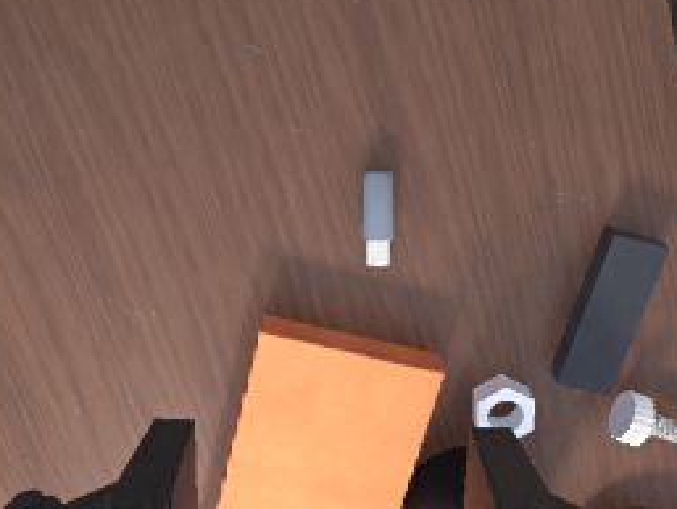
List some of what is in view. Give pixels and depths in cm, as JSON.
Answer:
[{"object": "bolt", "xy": [641, 420], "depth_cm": 47.7}, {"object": "nut", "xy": [496, 394], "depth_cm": 48.1}, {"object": "plug", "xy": [378, 214], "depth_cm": 44.9}, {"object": "box", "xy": [296, 473], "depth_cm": 48.5}, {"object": "block", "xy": [607, 309], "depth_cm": 46.7}]

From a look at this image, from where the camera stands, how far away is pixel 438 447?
0.511 m

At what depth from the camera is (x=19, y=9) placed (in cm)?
42.6

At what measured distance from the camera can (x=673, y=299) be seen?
0.483 meters

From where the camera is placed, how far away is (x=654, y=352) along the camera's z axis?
0.493 metres

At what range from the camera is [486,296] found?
0.481 meters
